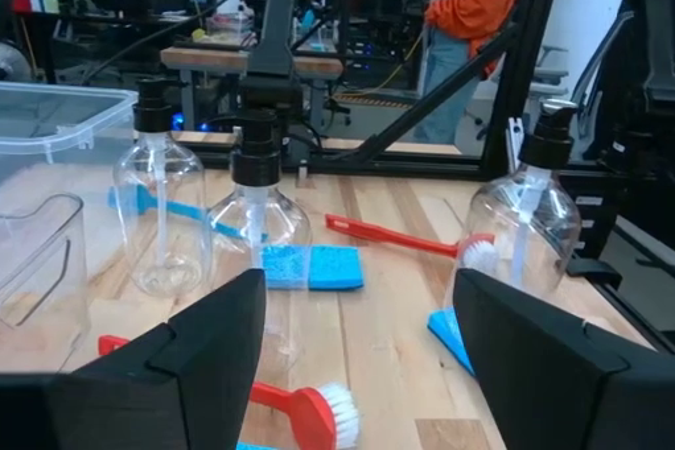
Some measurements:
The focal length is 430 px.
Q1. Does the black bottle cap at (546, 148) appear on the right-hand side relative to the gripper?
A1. Yes.

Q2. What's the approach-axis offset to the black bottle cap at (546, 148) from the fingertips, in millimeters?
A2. 166 millimeters.

